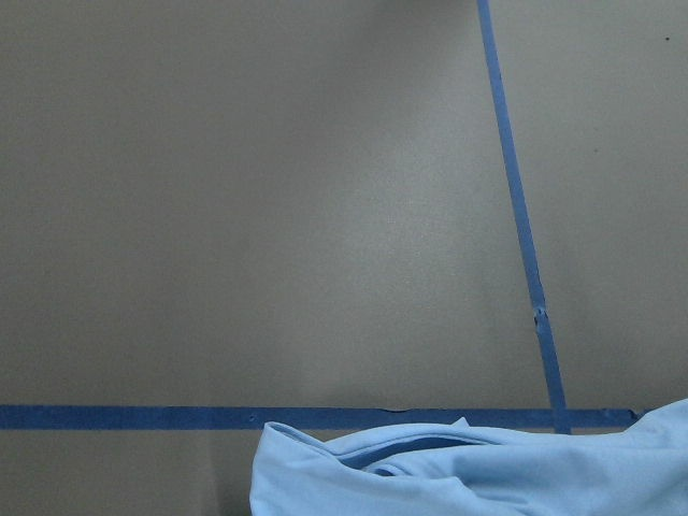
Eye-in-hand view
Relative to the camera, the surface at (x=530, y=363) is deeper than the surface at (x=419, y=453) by 6.3 centimeters.
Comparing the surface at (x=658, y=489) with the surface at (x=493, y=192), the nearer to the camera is the surface at (x=658, y=489).
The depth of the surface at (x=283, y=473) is 20.3 centimeters.
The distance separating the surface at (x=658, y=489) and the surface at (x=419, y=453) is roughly 11.9 centimeters.
